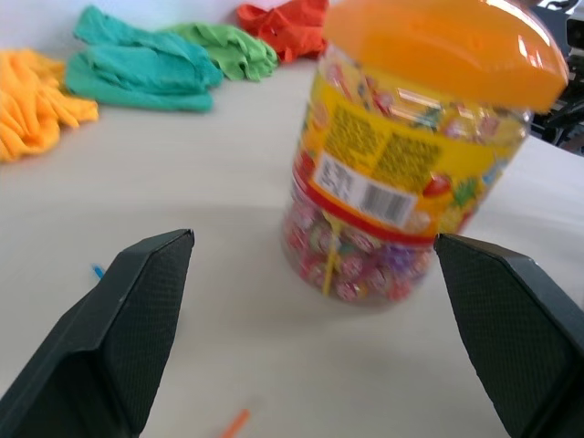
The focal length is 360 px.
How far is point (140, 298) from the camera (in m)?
0.068
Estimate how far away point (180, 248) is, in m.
0.093
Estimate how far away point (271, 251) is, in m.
0.303
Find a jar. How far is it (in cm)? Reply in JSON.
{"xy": [424, 98], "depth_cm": 16.1}
